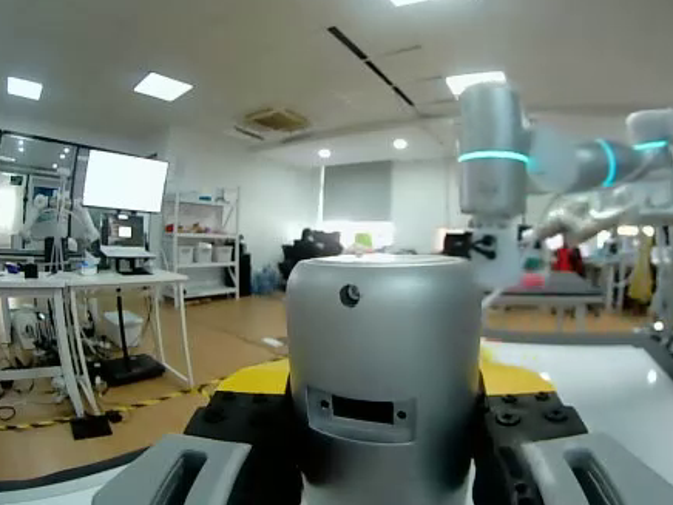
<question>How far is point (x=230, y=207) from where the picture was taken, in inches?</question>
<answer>207.2 in.</answer>
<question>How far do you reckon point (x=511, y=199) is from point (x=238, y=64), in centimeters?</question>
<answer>317.9 cm.</answer>
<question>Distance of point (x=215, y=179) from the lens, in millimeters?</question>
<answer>5004 mm.</answer>
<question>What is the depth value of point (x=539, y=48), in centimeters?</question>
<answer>196.4 cm.</answer>
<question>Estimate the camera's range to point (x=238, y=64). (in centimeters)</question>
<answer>272.6 cm.</answer>
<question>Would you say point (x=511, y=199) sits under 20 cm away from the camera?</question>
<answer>No.</answer>
